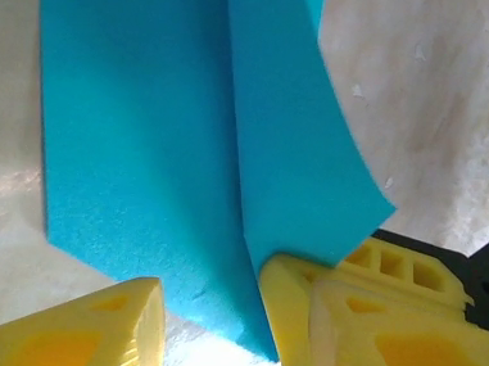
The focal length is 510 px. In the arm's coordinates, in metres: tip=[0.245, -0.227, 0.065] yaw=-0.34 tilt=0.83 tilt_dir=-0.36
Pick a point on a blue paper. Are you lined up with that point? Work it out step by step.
Blue paper: pixel (143, 108)
Spot straight below the gripper: (84, 193)
Gap right in the image ≈ 0.018 m
Gap up in the image ≈ 0.017 m
Image right, in the arm's axes = (cos(yaw), sin(yaw)) = (cos(-0.34), sin(-0.34)) = (0.943, -0.333)
Image up, in the arm's axes = (-sin(yaw), cos(yaw)) = (0.333, 0.943)
Move = gap right · image right + gap up · image up = 0.018 · (0.943, -0.333) + 0.017 · (0.333, 0.943) = (0.023, 0.010) m
New position = tip + move = (0.245, -0.227) + (0.023, 0.010) = (0.268, -0.217) m
Distance to move = √(0.023² + 0.010²) = 0.025 m
Lined up (within 0.02 m)? 0.025 ≥ 0.02, so no
